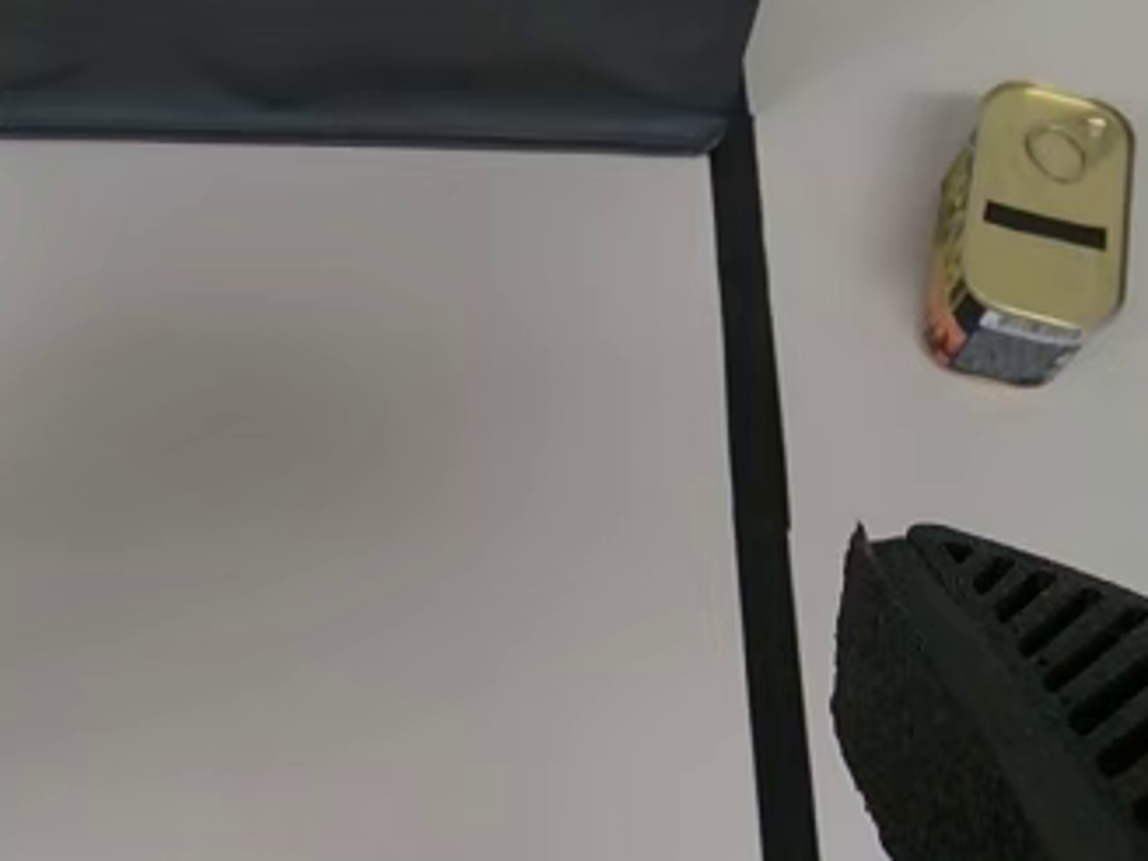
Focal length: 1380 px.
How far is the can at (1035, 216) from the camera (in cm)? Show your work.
Physical size ≈ 10.9 cm
Edges: (1014, 383), (1053, 88)
Apparent size = √((1053 − 1014)² + (383 − 88)²) = 298 px
Depth = focal length × physical size / apparent size = 1380 × 10.9 / 298 = 50.5 cm
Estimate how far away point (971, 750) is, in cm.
8.8
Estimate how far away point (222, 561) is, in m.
0.46
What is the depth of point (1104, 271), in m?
0.46
